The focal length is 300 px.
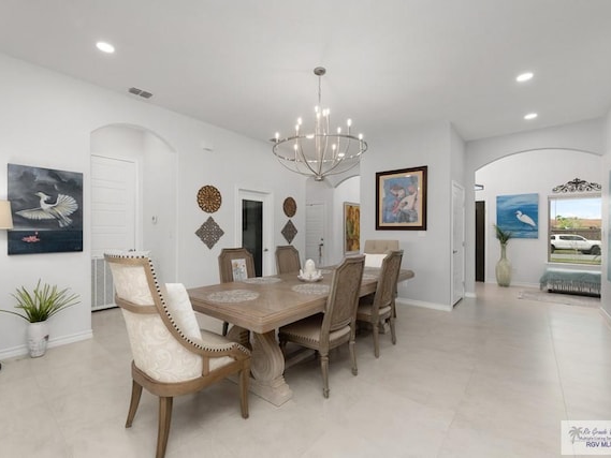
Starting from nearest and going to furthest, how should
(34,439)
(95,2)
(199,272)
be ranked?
(34,439) < (95,2) < (199,272)

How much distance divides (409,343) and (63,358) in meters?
3.49

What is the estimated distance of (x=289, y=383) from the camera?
2459 mm

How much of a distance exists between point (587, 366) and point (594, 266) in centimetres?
464

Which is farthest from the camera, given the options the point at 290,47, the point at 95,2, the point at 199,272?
the point at 199,272

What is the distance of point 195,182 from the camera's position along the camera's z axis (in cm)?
451

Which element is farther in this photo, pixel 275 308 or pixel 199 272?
pixel 199 272

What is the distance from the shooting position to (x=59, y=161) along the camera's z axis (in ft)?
10.4

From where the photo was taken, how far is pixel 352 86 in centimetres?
347

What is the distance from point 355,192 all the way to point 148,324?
726 centimetres

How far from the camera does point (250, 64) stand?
3.02m

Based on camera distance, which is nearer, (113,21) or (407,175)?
(113,21)

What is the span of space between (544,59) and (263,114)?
321cm

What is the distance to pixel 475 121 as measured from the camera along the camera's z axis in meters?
4.60

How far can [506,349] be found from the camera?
3178mm

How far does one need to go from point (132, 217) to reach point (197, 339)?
3.93 m

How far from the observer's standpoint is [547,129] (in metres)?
4.92

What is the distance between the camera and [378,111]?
4.21 metres

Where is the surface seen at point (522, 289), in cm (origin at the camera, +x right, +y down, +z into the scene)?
(451, 126, 644)

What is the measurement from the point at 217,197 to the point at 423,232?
3.34 metres

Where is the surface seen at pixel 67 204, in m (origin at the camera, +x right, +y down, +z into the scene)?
(-2.57, -0.26, 3.18)

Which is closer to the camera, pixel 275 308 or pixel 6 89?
pixel 275 308

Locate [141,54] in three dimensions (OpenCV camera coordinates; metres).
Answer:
(-1.56, -1.66, 2.82)
